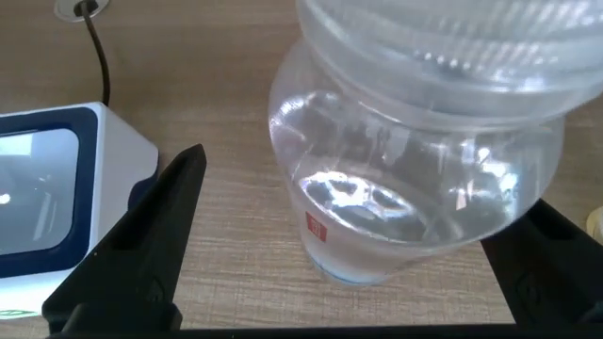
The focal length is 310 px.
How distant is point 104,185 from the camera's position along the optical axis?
0.167 metres

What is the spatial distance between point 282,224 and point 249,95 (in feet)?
0.391

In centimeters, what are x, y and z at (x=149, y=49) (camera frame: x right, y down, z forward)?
(-14.7, -11.7, 29.7)

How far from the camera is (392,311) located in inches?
7.34

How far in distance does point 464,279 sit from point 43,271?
23.3cm

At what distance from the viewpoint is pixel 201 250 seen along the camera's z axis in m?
0.207

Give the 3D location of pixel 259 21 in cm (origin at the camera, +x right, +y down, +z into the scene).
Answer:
(-4.1, -15.0, 30.8)

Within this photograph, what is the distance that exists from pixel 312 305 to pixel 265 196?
3.16 inches

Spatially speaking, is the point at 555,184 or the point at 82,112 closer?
the point at 82,112

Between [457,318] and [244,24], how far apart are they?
30.7 centimetres

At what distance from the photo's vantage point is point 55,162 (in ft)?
0.551

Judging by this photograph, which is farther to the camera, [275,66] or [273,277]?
[275,66]

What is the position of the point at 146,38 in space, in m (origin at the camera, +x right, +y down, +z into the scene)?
(-0.154, -0.132, 0.305)

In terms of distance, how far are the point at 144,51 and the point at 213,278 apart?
0.757ft

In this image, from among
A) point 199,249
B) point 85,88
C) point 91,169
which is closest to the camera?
point 91,169

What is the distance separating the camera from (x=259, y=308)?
0.190 meters

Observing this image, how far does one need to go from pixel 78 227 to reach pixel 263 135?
0.448ft

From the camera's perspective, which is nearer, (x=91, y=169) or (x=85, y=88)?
(x=91, y=169)

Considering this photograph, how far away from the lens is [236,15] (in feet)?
1.030

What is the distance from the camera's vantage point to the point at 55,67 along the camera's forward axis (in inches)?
11.23

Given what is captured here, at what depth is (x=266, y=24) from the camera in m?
0.306

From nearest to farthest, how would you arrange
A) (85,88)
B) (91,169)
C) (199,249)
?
(91,169)
(199,249)
(85,88)

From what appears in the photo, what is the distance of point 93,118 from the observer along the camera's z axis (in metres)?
0.175
